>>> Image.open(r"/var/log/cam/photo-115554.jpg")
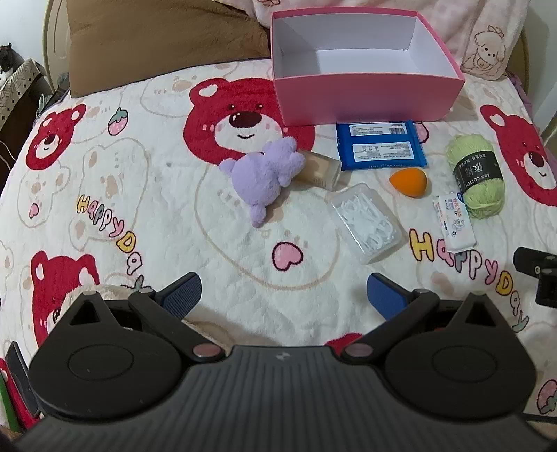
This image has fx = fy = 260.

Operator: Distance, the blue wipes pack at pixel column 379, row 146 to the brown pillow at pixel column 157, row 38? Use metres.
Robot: 0.506 meters.
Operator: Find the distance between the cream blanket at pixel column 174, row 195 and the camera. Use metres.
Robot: 0.366 meters.
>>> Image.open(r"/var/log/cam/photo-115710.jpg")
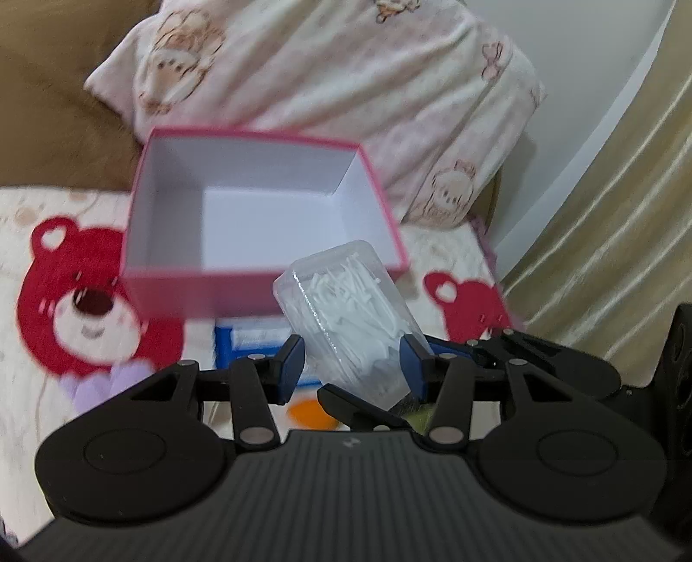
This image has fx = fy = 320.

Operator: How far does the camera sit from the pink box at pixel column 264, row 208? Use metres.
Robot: 0.441 meters.
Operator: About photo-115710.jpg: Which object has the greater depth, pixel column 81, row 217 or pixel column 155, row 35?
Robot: Pixel column 81, row 217.
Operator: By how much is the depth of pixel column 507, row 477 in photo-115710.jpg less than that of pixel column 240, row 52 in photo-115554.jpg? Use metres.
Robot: 0.395 meters.
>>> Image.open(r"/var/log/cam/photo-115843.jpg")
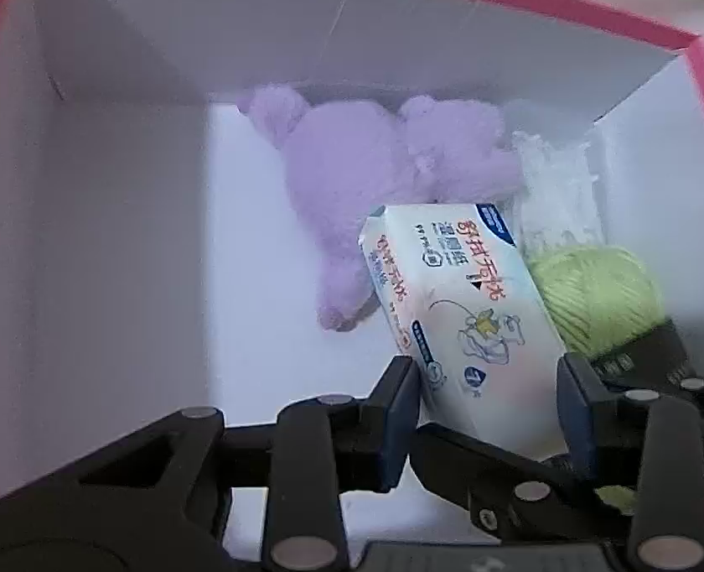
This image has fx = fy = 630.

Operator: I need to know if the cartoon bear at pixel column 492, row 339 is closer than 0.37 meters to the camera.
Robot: Yes.
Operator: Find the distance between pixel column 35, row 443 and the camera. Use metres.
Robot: 0.210 meters.
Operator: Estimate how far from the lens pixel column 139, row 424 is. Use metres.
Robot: 0.230 meters.
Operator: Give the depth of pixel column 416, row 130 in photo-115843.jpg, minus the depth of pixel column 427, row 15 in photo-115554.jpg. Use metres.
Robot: -0.074 meters.
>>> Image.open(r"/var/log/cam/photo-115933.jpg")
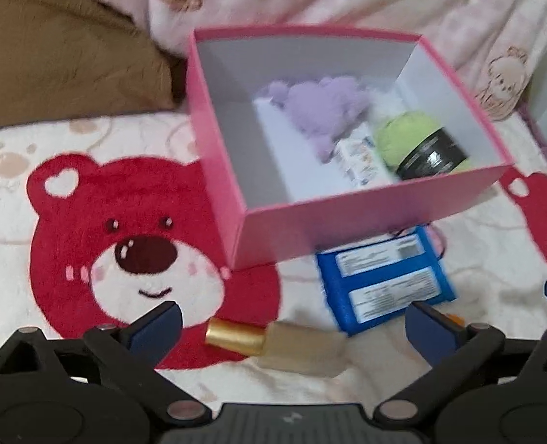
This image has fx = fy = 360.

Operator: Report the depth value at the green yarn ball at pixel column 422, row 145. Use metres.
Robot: 0.339 meters.
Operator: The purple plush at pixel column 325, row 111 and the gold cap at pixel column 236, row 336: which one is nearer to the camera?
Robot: The gold cap.
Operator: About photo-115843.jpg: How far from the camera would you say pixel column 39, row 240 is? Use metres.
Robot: 0.233 meters.
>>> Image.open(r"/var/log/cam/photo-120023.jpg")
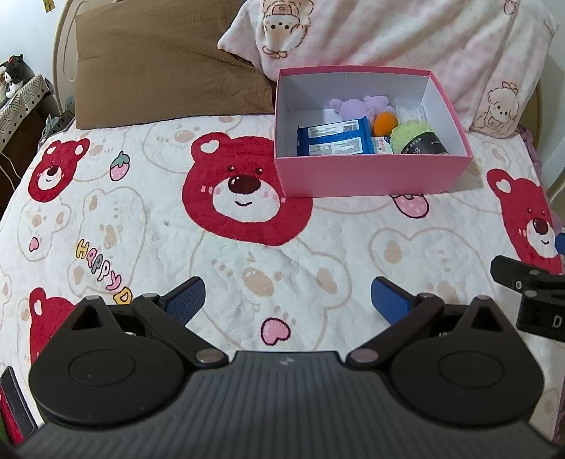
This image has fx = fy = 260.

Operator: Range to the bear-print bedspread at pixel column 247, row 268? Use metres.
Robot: 0.361 meters.
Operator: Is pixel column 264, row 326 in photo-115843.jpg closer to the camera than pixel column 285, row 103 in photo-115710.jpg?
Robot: Yes.
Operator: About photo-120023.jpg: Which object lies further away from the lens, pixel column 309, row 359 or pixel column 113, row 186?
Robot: Pixel column 113, row 186.
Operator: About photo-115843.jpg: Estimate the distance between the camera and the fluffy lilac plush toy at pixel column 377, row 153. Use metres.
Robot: 0.248 meters.
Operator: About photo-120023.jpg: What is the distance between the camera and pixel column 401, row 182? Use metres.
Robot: 0.360 meters.
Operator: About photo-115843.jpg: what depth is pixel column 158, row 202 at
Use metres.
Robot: 0.257 meters.
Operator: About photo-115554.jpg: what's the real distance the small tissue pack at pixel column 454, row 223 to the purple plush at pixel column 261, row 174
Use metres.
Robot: 0.259 meters.
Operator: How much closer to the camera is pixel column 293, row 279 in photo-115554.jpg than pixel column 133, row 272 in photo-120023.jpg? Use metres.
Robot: 0.064 meters.
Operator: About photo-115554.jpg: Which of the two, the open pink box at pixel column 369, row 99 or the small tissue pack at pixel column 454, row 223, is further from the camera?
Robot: The open pink box.
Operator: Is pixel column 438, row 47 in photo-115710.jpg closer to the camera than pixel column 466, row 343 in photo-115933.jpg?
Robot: No.
